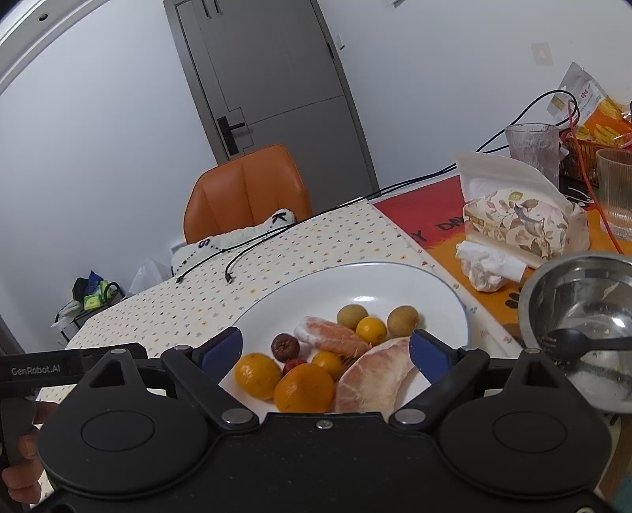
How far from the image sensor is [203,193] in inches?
37.99

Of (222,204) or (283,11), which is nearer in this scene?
(222,204)

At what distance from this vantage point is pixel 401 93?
1093mm

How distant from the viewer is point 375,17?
928 mm

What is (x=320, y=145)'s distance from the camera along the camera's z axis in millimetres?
1700

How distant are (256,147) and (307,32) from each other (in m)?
0.81

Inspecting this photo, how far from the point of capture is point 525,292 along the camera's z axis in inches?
6.77

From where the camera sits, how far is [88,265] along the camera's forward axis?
5.217 feet

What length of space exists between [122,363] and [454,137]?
109.3cm

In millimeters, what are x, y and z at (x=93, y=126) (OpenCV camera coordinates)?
(-1460, -849, 1279)

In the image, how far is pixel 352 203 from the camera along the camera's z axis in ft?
1.93

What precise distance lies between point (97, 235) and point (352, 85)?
189.7 centimetres

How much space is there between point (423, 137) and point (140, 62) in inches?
66.05

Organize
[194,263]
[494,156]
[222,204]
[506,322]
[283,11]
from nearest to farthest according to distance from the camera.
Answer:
[506,322] < [494,156] < [194,263] < [222,204] < [283,11]

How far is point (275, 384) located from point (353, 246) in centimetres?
26.4

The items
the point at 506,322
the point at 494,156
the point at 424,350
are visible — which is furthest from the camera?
the point at 494,156

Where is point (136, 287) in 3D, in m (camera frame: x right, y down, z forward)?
(-1.119, 0.158, 1.494)

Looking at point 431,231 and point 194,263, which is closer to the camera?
point 431,231

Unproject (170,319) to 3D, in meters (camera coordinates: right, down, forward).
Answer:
(-0.242, 0.092, 0.412)

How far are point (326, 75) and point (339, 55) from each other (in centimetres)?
15.3

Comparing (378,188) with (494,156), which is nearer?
(494,156)

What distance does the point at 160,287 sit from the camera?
1.819 ft

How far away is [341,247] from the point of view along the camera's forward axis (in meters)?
0.44
